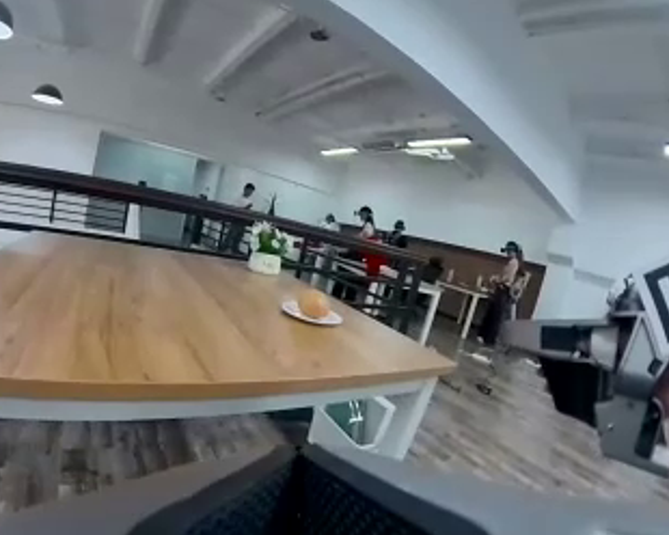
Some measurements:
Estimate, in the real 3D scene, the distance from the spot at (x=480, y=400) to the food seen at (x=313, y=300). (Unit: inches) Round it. 100 inches
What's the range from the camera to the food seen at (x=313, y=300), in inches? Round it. 31 inches
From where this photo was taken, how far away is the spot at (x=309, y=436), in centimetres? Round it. 146 centimetres
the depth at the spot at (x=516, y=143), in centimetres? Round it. 289 centimetres
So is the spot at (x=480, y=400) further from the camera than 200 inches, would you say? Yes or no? no
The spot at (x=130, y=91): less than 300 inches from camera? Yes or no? yes
